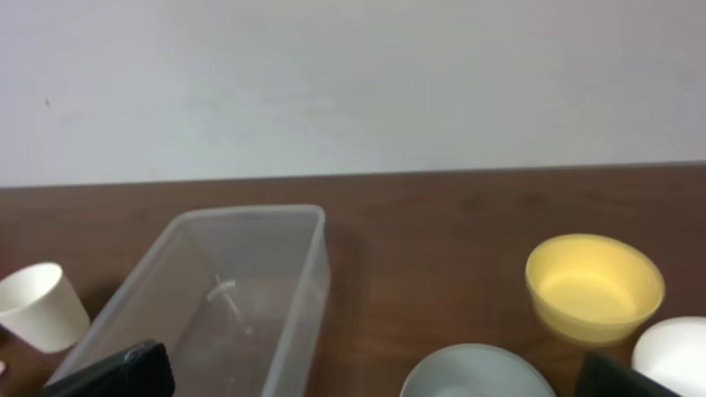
If air were blown at the cup from the photo's middle outward, which way would the cup be pushed, right or left?
Left
Suppose another picture is butted against this photo's left edge. Is the cup nearer that shared border than the opposite edge?
Yes
If the yellow bowl seen at (x=596, y=284) were dragged vertically to the bottom of the photo, would the bottom-left quarter contain it?
No
